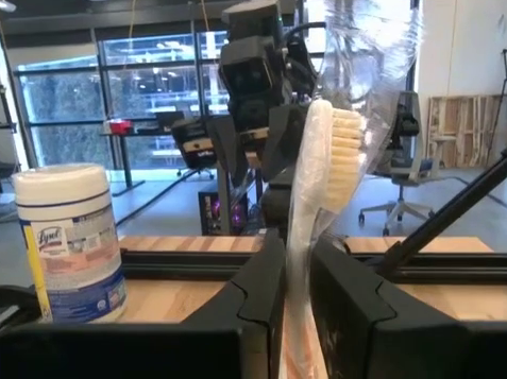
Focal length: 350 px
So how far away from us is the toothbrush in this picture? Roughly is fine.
0.11 m.
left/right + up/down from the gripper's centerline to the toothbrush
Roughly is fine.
0.01 m to the right; 0.03 m up.
